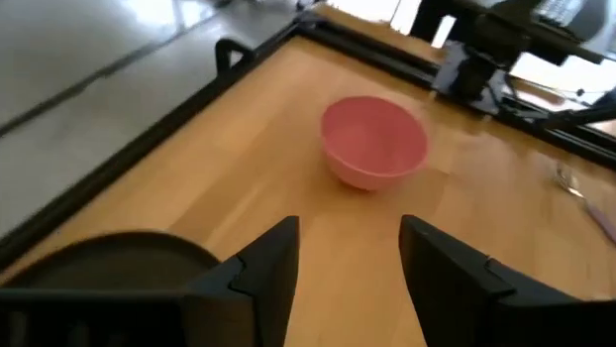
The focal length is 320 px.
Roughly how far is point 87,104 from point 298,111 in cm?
146.5

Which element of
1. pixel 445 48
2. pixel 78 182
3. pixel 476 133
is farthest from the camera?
pixel 445 48

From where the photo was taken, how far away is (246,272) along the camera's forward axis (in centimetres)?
6.7

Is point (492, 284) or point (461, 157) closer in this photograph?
point (492, 284)

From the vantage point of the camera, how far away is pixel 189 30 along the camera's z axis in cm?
204.9

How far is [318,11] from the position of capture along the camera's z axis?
734 millimetres

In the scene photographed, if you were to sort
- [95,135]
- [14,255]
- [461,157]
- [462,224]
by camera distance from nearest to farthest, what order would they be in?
1. [14,255]
2. [462,224]
3. [461,157]
4. [95,135]

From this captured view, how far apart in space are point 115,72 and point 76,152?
0.56 meters

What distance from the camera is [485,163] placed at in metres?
0.52

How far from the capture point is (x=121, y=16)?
6.641 feet

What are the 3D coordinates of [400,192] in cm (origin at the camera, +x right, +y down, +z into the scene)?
(13.3, 2.8, 45.9)

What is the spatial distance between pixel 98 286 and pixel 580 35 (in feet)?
3.25

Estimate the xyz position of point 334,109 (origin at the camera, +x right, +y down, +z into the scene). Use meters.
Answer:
(0.037, -0.090, 0.451)

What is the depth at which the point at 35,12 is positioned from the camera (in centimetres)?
190.5

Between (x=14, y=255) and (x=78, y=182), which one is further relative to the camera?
(x=78, y=182)

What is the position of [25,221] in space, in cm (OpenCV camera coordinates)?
(-30.2, 5.1, 34.4)

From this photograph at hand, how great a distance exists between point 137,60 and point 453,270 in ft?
6.82

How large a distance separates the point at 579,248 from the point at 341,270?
0.35 metres

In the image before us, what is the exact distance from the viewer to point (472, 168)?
1.675 ft

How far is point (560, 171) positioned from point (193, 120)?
2.003 feet

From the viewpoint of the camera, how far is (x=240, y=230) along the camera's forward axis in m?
0.39

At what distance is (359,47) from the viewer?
2.177 ft
